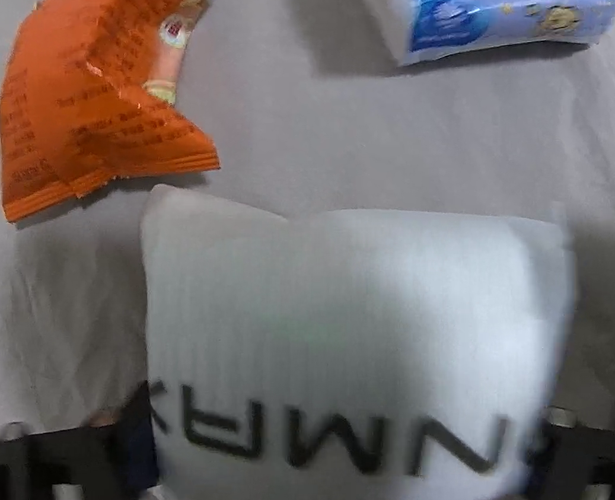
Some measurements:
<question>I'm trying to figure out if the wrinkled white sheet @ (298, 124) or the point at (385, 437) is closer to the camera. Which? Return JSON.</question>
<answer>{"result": "point at (385, 437)"}</answer>
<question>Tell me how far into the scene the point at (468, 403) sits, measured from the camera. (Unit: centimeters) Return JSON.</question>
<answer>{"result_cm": 6.2}</answer>
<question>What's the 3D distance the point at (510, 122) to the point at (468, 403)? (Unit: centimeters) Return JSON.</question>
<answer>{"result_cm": 10.0}</answer>
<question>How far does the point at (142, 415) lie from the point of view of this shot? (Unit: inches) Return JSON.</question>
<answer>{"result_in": 3.0}</answer>
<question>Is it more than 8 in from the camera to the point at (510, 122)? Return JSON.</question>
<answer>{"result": false}</answer>
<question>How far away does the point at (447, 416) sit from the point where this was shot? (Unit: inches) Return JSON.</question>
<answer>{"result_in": 2.5}</answer>
